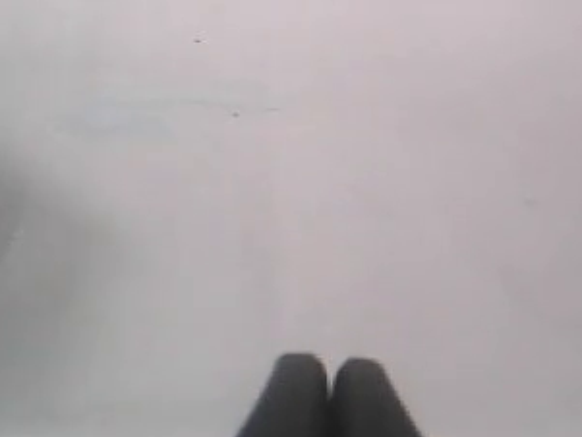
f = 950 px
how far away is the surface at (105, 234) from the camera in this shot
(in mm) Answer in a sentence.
In this image, the depth of the surface at (105, 234) is roughly 426 millimeters.
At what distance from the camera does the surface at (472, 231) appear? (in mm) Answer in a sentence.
The surface at (472, 231) lies at roughly 434 millimeters from the camera.
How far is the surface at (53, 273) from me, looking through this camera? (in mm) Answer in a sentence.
The camera sees the surface at (53, 273) at a depth of 405 millimeters.
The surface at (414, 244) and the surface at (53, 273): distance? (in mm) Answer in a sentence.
The surface at (414, 244) and the surface at (53, 273) sit about 157 millimeters from each other.
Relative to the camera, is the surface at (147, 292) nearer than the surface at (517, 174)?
Yep
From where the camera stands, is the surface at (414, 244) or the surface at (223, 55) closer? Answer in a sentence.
Measured from the camera, the closer of the surface at (414, 244) and the surface at (223, 55) is the surface at (414, 244).
